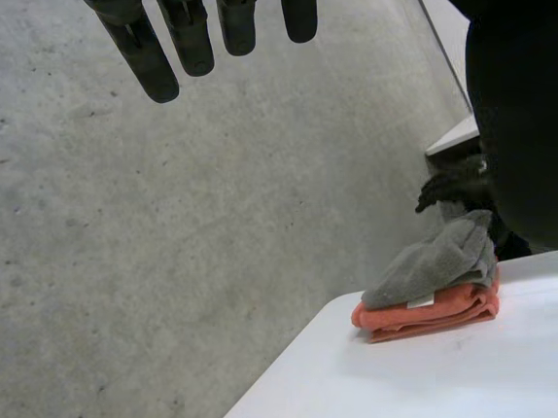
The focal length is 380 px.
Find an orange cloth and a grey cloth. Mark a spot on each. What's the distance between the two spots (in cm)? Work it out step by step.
Orange cloth: pixel (468, 303), depth ≈ 53.5 cm
Grey cloth: pixel (457, 257), depth ≈ 53.6 cm
Gap in the image plane ≈ 6.7 cm
Depth gap = 53.6 − 53.5 = 0.1 cm
Straight-line distance = √(gap in the image plane² + depth gap²) = √(6.7² + 0.1²) = 6.7 cm
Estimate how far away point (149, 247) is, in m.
0.65
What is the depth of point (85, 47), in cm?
68.0
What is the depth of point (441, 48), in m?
2.49
